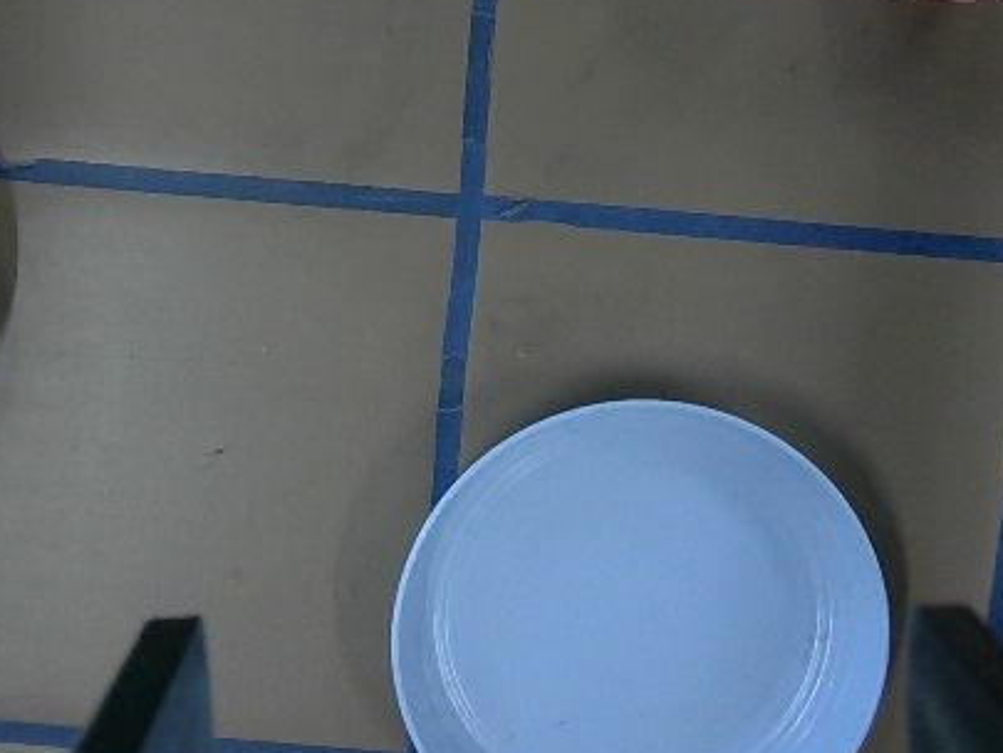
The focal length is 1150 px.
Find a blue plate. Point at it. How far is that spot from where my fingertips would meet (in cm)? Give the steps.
Where the fingertips would meet: pixel (550, 637), depth: about 16.0 cm
Blue plate: pixel (642, 613), depth: about 48.2 cm
Ahead = object depth - fingertip depth = 48.2 - 16.0 = 32.2 cm
Right of the fingertips: about 6.2 cm
Down from the fingertips: about 10.6 cm
Distance = sqrt(ahead^2 + right^2 + down^2) = sqrt(32.2^2 + 6.2^2 + 10.6^2) = 34.5 cm
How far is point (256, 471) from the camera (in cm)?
48.0
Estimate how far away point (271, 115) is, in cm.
46.5
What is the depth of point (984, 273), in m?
0.472
